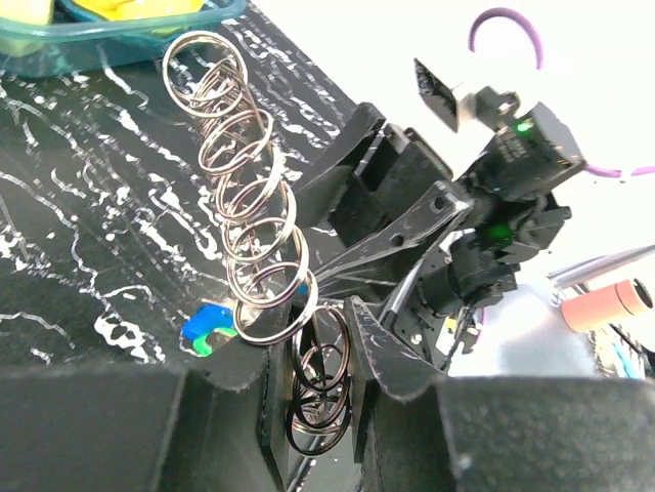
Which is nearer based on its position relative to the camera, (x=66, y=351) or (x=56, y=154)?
(x=66, y=351)

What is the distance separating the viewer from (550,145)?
0.862 ft

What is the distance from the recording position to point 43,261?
13.84 inches

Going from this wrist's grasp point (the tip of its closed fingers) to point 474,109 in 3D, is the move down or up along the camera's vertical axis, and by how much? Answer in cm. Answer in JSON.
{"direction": "up", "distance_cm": 10.0}

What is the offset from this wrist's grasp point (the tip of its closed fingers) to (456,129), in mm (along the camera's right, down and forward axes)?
(80, -92, 92)

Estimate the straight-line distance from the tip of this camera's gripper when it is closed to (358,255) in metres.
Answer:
0.10

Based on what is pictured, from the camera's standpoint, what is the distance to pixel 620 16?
54.2 centimetres

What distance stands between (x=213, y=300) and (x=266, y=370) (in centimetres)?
35.7

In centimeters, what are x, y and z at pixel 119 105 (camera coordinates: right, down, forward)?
(-24.7, -17.0, 46.5)

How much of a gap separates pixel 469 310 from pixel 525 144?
35.5cm

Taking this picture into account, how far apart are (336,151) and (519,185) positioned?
5.43 inches

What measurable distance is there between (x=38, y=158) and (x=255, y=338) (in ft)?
1.36

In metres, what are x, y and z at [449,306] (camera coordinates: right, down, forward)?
(0.168, 0.079, 0.553)

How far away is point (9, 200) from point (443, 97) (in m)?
0.38

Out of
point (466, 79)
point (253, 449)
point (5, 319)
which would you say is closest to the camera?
point (253, 449)

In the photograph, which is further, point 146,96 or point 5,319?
point 146,96

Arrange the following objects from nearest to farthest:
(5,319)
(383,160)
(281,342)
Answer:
(281,342), (383,160), (5,319)

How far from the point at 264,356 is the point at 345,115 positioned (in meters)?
0.67

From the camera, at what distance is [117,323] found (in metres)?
0.36

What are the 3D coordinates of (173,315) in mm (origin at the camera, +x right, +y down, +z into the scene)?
(-153, 64, 391)

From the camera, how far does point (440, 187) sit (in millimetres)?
232

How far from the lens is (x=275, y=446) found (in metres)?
0.08

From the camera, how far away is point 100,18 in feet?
1.55

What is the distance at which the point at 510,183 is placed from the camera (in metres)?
0.29

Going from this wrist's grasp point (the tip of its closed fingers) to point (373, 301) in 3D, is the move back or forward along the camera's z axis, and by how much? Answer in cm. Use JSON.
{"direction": "forward", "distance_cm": 13.8}

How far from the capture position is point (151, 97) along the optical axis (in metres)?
0.49
